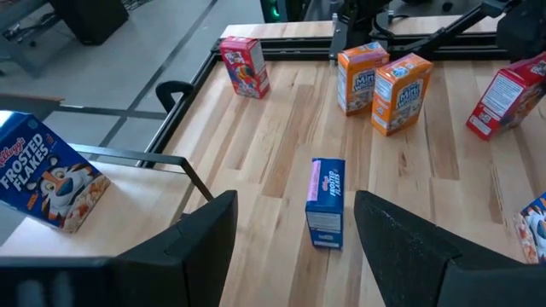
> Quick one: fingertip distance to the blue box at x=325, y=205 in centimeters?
19.8 cm, roughly.
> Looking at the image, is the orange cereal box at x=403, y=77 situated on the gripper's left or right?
It's right for the orange cereal box at x=403, y=77.
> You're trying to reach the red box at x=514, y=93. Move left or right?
I'm going with right.
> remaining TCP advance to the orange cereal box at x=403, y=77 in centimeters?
The orange cereal box at x=403, y=77 is 32.5 cm ahead.
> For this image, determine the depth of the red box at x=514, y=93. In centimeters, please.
Looks like 37.7 cm.
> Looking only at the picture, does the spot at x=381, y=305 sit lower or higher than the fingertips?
In the picture, the spot at x=381, y=305 appears lower than the fingertips.
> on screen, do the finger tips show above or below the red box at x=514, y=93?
The finger tips appear below the red box at x=514, y=93 in the 2D image.
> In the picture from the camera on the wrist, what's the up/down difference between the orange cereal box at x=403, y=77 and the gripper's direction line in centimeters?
The orange cereal box at x=403, y=77 is 2.6 cm up.
